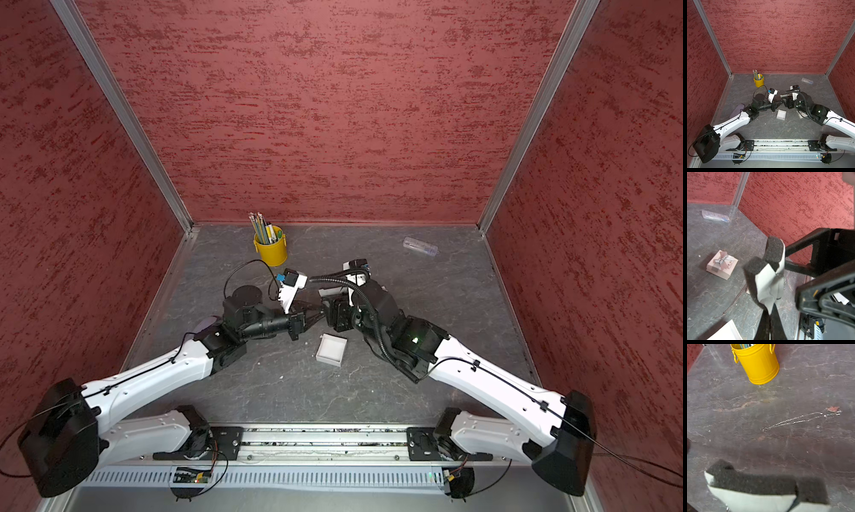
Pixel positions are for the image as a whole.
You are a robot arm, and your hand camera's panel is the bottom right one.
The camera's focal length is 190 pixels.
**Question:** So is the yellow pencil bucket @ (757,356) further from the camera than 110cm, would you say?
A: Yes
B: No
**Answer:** B: No

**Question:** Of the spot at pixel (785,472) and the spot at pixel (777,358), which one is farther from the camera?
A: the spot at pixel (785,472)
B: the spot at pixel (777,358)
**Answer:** B: the spot at pixel (777,358)

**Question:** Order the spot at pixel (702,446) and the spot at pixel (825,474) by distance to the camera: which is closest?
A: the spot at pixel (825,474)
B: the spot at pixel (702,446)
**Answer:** A: the spot at pixel (825,474)

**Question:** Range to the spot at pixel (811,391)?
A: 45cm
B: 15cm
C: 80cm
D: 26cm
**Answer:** A: 45cm

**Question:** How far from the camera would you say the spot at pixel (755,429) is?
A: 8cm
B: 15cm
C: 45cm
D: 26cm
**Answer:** C: 45cm

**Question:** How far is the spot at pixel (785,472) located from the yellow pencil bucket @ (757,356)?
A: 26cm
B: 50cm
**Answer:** A: 26cm

